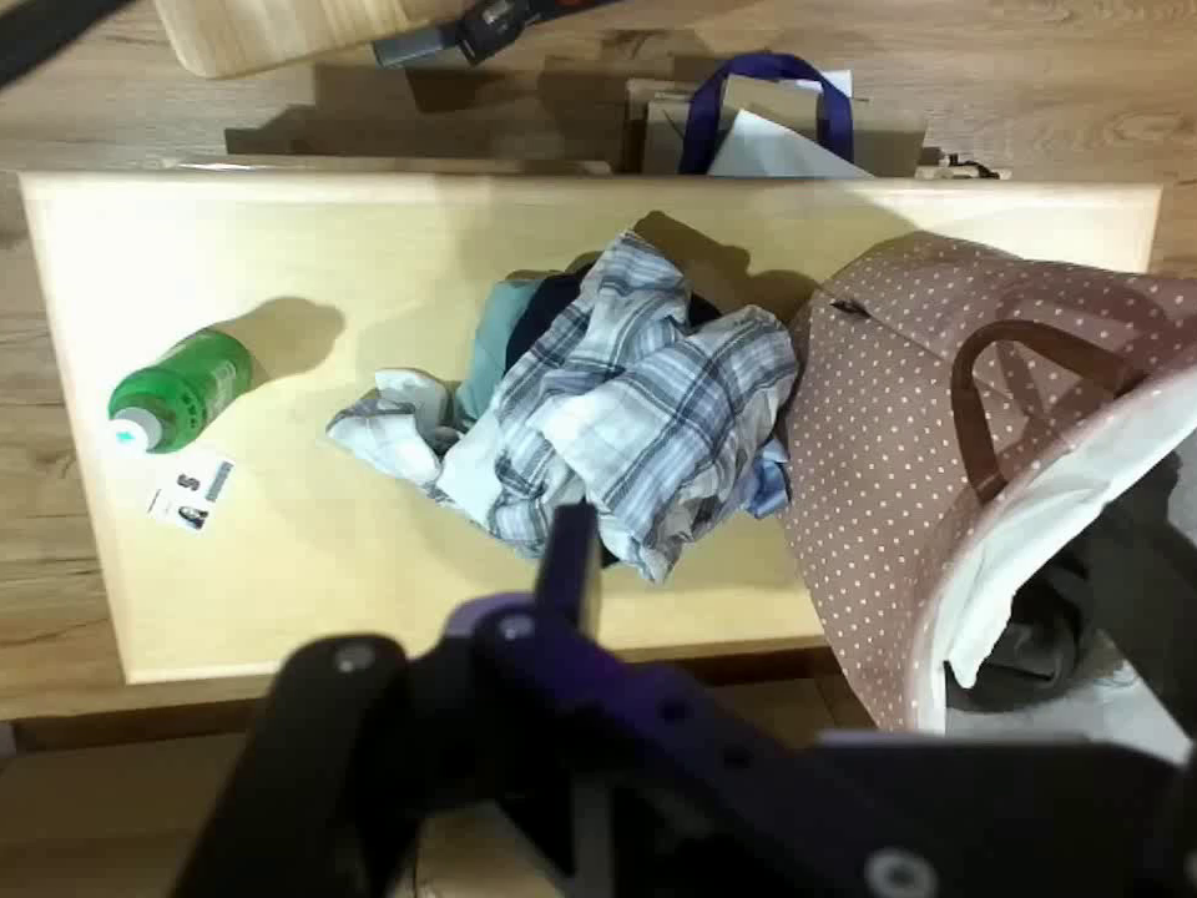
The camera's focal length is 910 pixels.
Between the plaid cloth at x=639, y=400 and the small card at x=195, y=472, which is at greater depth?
small card
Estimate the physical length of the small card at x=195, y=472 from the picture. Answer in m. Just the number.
0.083
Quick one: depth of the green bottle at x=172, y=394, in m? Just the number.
0.695
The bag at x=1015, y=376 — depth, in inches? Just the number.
22.7
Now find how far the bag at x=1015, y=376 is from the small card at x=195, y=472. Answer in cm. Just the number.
73.7
